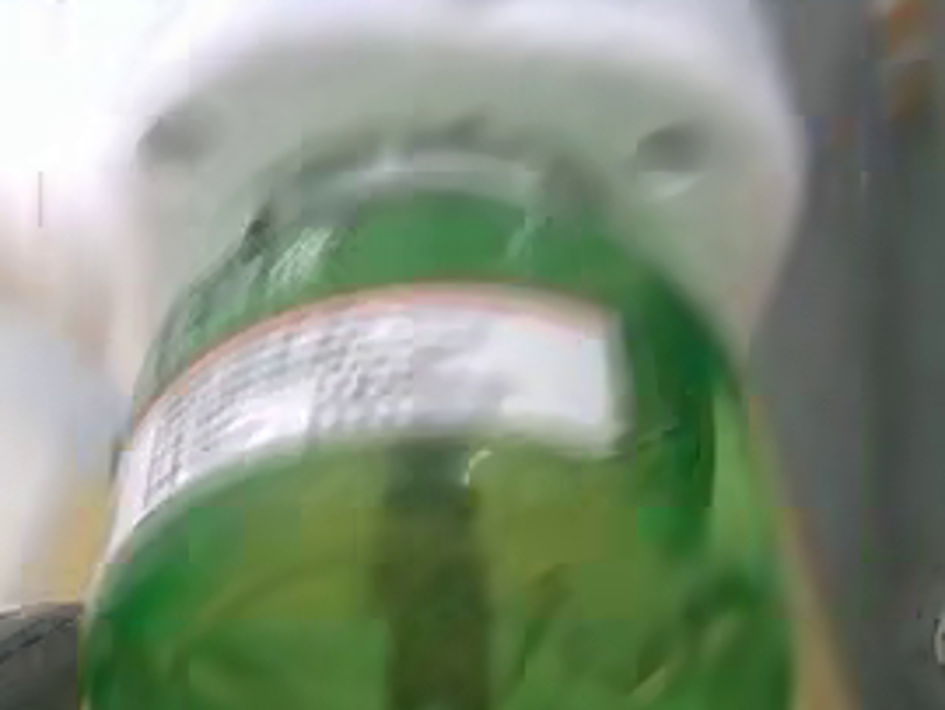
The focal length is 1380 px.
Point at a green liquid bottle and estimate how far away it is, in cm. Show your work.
Pixel: (299, 683)
Edge pixels: (113, 528), (771, 528)
Size in pixels = 771 − 113 = 658 px
True size ≈ 4.6 cm
Depth = focal length × true size / size in pixels = 1380 × 4.6 / 658 = 9.6 cm
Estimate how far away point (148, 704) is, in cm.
9.9
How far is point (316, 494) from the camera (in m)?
0.09
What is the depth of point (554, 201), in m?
0.10
